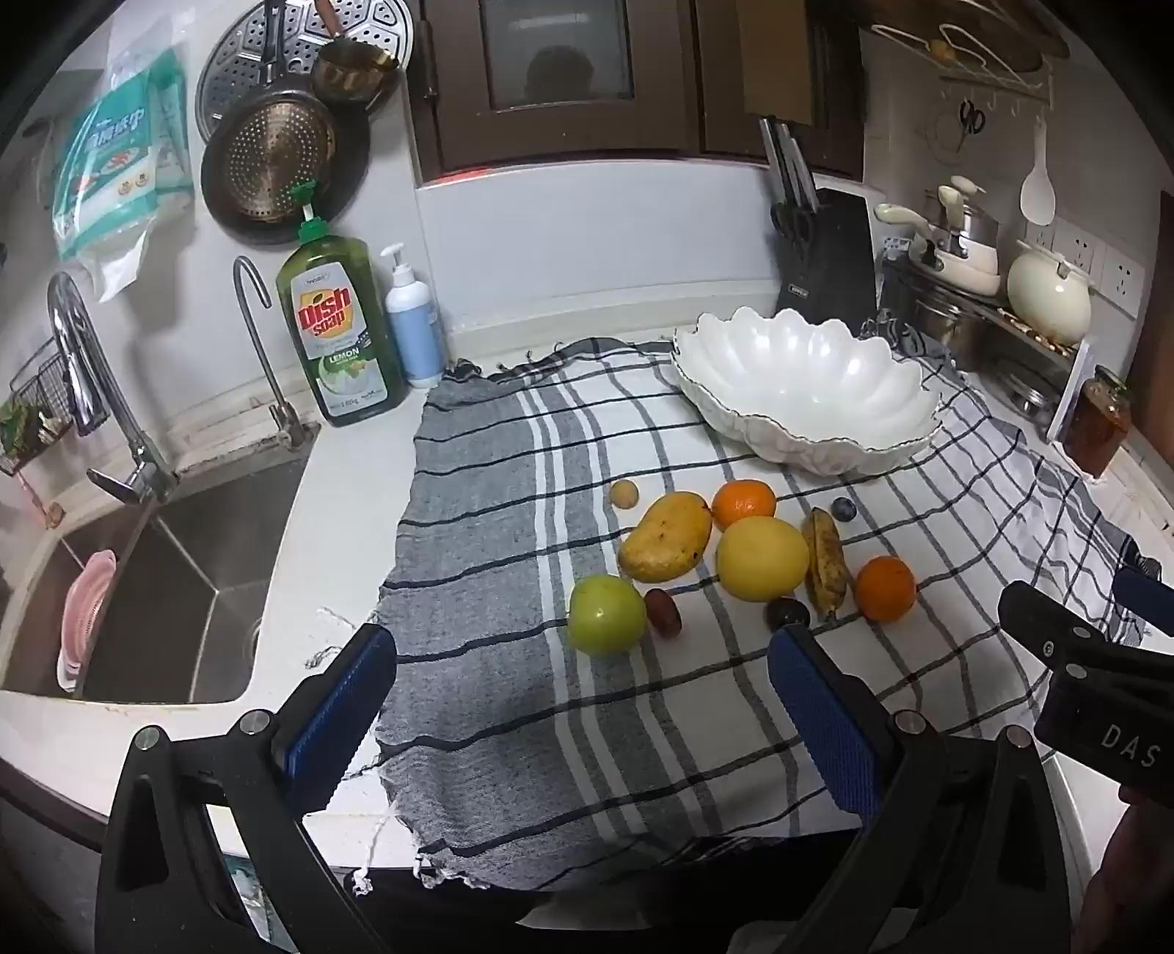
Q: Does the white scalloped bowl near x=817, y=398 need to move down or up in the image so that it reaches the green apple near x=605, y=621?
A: down
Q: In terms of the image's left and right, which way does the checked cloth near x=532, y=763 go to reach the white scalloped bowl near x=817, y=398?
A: right
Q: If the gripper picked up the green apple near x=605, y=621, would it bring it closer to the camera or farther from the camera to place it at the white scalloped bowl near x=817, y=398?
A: farther
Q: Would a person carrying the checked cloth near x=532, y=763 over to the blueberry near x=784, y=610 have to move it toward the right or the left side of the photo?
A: right
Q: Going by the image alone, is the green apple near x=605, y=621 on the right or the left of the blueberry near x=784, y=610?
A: left
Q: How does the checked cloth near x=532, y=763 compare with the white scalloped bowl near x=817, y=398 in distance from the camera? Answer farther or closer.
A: closer
